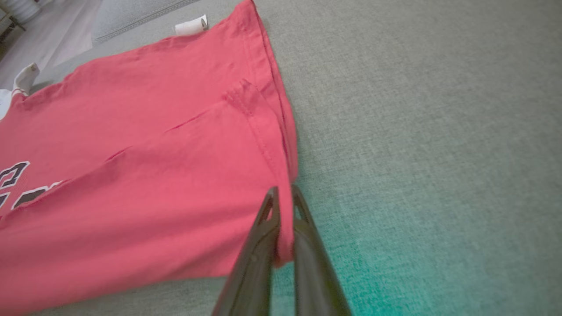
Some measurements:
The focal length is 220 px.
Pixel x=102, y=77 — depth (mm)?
Looking through the camera, pixel x=102, y=77 is about 193 millimetres away.
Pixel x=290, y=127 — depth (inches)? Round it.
The distance between the lens and pixel x=290, y=127 is 5 inches.
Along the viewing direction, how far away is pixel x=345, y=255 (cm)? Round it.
The distance from the camera to pixel x=345, y=255 is 10 centimetres.
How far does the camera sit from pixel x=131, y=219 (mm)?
The distance from the camera to pixel x=131, y=219 is 120 millimetres.
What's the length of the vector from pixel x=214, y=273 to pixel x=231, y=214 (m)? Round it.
The real-world distance between pixel x=214, y=273 and pixel x=231, y=214 is approximately 0.03 metres.
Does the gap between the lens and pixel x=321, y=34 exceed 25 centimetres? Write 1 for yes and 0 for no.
0
